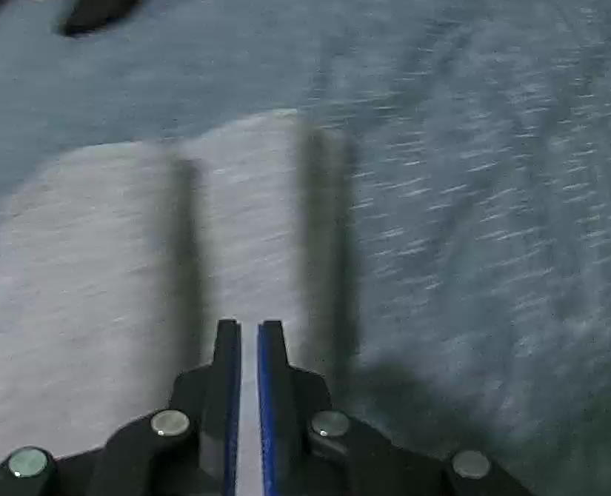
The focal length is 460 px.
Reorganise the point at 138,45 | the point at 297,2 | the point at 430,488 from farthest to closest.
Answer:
the point at 138,45 > the point at 297,2 > the point at 430,488

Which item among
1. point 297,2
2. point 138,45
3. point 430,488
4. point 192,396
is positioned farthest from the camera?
point 138,45

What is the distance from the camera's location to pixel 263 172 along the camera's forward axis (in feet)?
0.62

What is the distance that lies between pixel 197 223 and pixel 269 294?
0.05 metres

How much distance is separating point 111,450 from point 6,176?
366 millimetres

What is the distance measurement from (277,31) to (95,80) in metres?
0.18

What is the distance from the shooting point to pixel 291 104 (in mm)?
255

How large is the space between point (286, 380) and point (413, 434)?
8.1 centimetres

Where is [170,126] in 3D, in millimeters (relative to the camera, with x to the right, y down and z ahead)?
(-88, -81, 286)

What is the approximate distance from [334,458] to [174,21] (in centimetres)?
38.0

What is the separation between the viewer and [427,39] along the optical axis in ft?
0.79

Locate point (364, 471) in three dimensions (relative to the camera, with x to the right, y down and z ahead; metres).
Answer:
(0.012, 0.041, 0.076)

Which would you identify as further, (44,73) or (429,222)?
(44,73)

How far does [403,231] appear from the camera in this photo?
0.20m

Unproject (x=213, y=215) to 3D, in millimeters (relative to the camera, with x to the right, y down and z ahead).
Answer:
(-38, -13, 188)

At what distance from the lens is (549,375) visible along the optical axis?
0.15 m

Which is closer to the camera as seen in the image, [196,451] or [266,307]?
[196,451]

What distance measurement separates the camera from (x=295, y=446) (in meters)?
0.09

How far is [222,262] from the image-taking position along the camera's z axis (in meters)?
0.18

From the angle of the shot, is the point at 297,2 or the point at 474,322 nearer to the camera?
the point at 474,322

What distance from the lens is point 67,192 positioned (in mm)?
217

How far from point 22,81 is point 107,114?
0.699ft

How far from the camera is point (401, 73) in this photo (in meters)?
0.24
